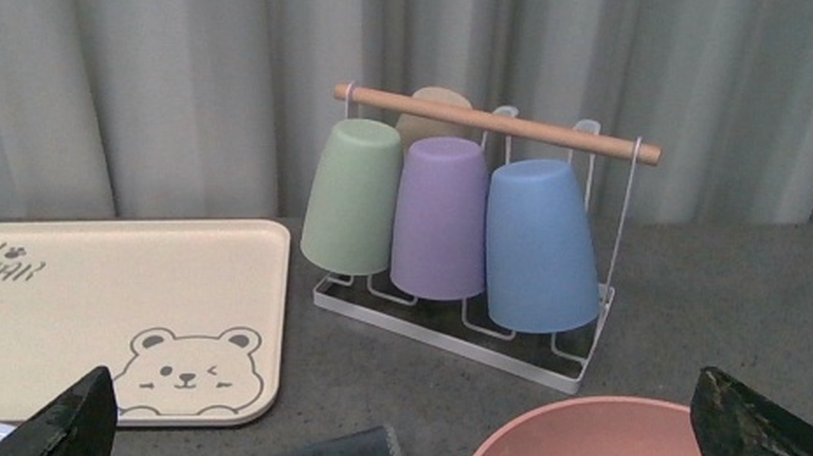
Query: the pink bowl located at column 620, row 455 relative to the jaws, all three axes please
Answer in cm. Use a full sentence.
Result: The end effector reaches the pink bowl with its fingertips after moving 15.3 centimetres right, 23.4 centimetres down and 19.6 centimetres forward.
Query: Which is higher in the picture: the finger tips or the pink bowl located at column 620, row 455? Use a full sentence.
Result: The finger tips are higher in the picture.
